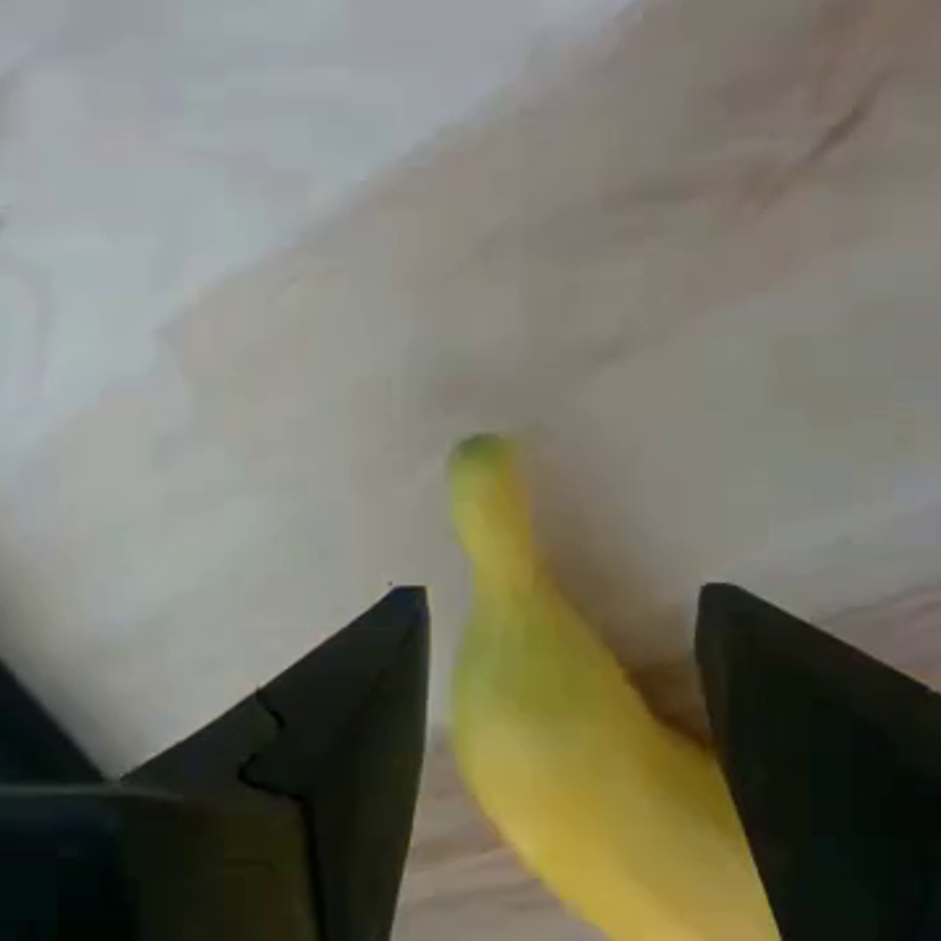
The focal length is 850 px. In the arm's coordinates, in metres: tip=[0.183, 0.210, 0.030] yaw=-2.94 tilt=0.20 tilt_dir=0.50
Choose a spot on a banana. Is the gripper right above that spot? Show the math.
Banana: at (560, 712)
Spot straight below the gripper: (590, 490)
Error right in the image ≈ -0.001 m
Error up in the image ≈ -0.026 m
Image right, in the arm's axes = (cos(yaw), sin(yaw)) = (cos(-2.94), sin(-2.94)) = (-0.980, -0.200)
Image up, in the arm's axes = (-sin(yaw), cos(yaw)) = (0.200, -0.980)
Move = error right × image right + error up × image up = -0.001 × (-0.980, -0.200) + (-0.026) × (0.200, -0.980) = (-0.004, 0.026) m
Goal = tip + move = (0.183, 0.210) + (-0.004, 0.026) = (0.179, 0.236) m
Distance to move = √((-0.004)² + 0.026²) = 0.026 m
Lined up (within 0.02 m)? 0.026 ≥ 0.02, so no
